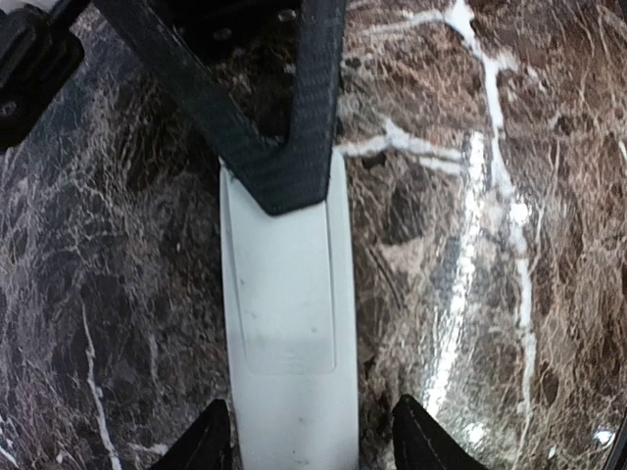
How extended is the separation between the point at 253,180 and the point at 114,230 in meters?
0.075

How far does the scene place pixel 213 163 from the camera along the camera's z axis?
0.375 ft

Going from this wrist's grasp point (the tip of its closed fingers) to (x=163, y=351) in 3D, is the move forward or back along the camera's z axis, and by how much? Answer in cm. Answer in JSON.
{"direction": "forward", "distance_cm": 1.8}

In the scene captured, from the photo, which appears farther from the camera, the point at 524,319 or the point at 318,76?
the point at 524,319

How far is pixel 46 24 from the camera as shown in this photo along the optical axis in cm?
6.8

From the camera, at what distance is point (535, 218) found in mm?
101

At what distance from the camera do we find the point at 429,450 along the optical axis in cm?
6.2

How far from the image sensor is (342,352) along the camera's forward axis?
0.084 m

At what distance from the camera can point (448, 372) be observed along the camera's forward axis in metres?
0.100

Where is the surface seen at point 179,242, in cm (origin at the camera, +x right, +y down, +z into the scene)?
(-4.4, 0.2, 11.3)

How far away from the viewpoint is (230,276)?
8.8cm

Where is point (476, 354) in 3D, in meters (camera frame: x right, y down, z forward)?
(0.058, 0.040, 0.100)

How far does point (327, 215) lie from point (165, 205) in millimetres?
65

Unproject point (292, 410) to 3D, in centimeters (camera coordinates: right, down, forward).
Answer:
(-0.3, 4.7, 8.3)

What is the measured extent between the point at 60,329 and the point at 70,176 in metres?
0.067

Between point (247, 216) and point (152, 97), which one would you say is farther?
point (152, 97)

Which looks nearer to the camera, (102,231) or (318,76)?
(318,76)

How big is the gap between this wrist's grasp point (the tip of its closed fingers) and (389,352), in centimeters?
3.2

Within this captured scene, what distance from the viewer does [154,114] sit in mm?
119

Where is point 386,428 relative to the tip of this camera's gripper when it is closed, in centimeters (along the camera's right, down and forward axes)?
(2.5, 1.2, 0.8)

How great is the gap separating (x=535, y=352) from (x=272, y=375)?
0.093 m

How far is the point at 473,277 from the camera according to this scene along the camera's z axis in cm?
10.2

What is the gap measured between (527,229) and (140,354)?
0.488 ft

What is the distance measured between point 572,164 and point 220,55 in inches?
5.78

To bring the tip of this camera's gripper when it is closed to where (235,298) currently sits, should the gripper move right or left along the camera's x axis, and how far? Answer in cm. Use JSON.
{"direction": "left", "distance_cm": 2.1}
